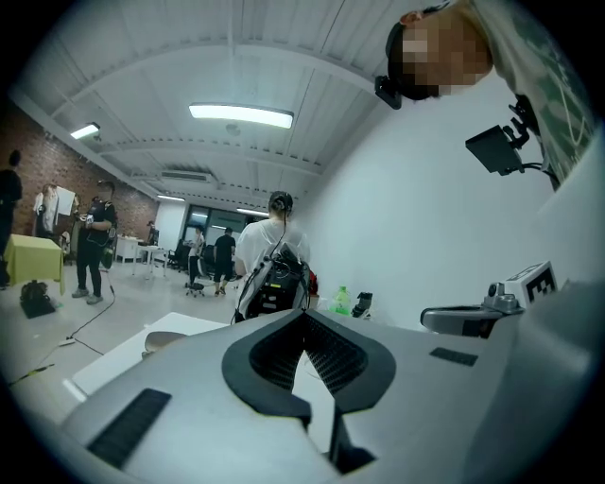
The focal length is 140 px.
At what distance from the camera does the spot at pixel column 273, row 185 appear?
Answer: The estimated depth of the spot at pixel column 273, row 185 from the camera is 3576 millimeters.
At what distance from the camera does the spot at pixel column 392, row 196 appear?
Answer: The estimated depth of the spot at pixel column 392, row 196 from the camera is 869 millimeters.
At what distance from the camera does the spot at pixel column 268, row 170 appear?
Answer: The estimated depth of the spot at pixel column 268, row 170 from the camera is 2899 millimeters.
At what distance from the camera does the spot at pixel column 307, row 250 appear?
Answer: The estimated depth of the spot at pixel column 307, row 250 from the camera is 877 millimeters.
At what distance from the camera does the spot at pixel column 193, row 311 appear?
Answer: The estimated depth of the spot at pixel column 193, row 311 from the camera is 1879 millimeters.
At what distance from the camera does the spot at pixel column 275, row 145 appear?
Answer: The estimated depth of the spot at pixel column 275, row 145 from the camera is 2148 millimeters.
